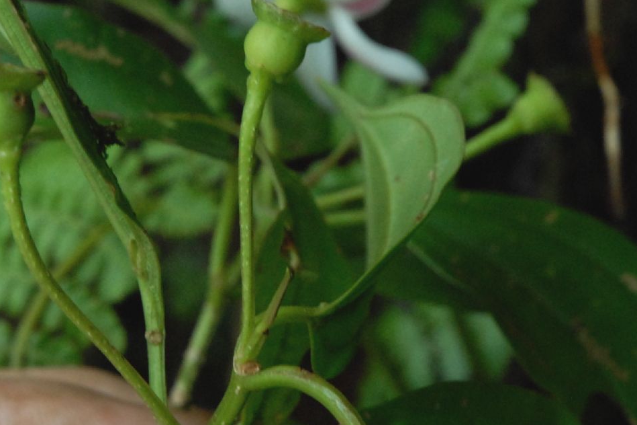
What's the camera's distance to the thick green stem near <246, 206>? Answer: Approx. 123 millimetres.
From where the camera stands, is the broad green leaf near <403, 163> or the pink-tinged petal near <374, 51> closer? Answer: The broad green leaf.
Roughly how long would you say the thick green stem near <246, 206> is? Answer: Approx. 30 millimetres.
